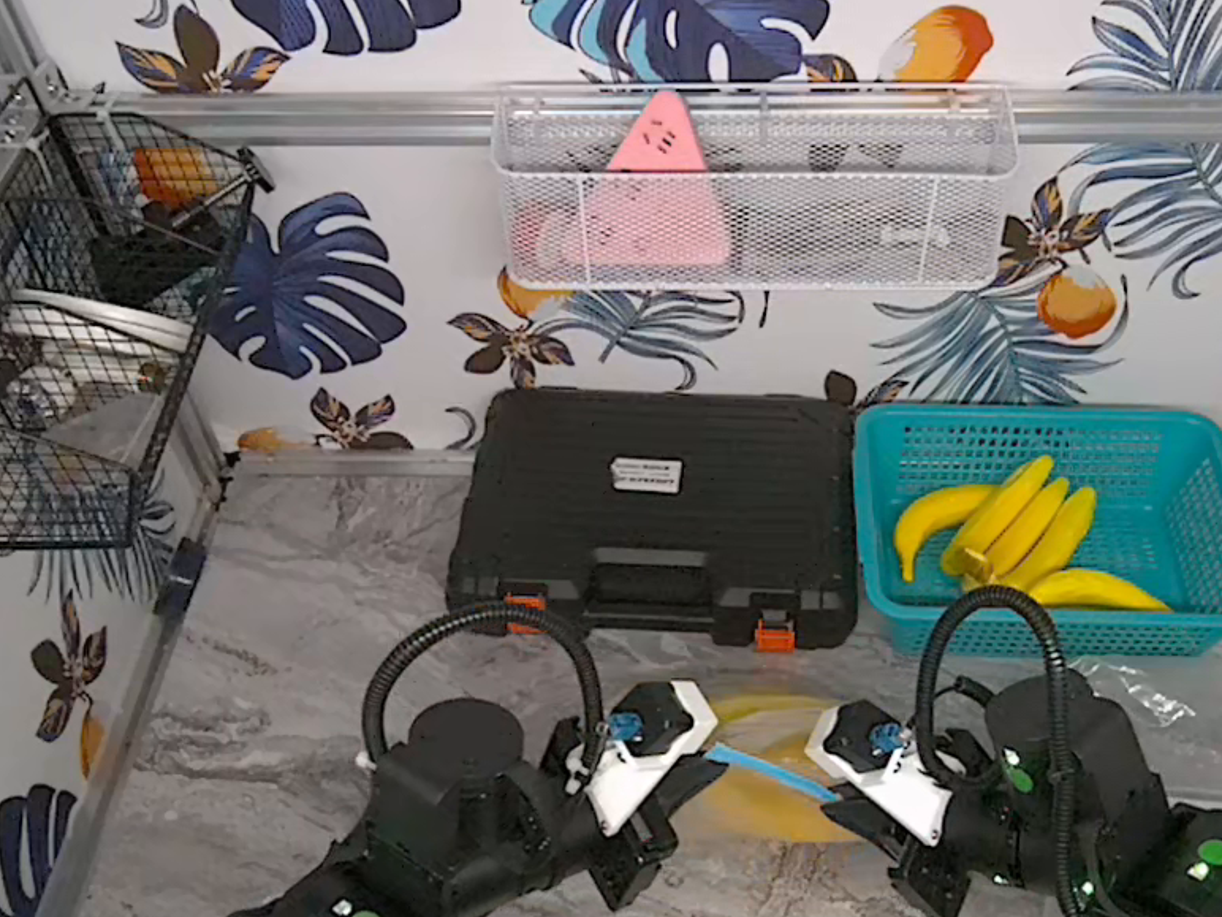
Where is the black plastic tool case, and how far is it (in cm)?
(633, 513), 110.0 cm
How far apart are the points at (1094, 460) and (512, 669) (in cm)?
60.2
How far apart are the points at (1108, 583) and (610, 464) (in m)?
0.472
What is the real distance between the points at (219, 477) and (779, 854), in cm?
72.8
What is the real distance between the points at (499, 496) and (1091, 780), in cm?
68.9
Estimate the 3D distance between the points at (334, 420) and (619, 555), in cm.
40.8
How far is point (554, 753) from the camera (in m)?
0.705
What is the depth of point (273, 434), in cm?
128.3
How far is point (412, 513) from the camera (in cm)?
120.2
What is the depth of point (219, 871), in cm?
95.5
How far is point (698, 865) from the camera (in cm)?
95.0
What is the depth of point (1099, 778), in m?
0.573
